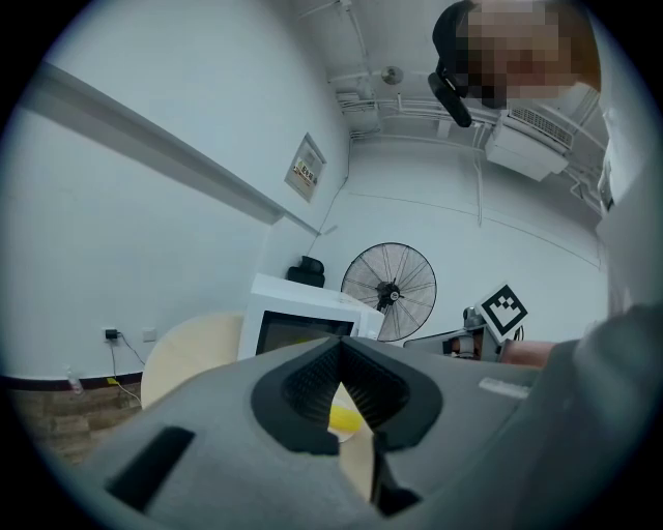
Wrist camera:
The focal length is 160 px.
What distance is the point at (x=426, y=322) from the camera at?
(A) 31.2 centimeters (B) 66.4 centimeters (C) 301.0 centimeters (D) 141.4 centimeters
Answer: (D) 141.4 centimeters
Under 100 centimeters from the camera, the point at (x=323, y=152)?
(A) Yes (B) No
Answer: (B) No
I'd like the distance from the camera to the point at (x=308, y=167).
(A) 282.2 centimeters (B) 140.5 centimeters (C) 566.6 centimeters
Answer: (B) 140.5 centimeters
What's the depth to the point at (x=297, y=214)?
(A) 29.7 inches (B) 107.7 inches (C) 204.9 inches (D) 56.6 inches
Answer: (D) 56.6 inches
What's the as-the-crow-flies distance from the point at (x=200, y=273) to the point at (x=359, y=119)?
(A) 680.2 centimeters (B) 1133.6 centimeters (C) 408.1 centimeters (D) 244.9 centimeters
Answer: (D) 244.9 centimeters
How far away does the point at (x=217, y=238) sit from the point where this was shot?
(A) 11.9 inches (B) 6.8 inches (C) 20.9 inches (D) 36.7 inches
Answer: (D) 36.7 inches
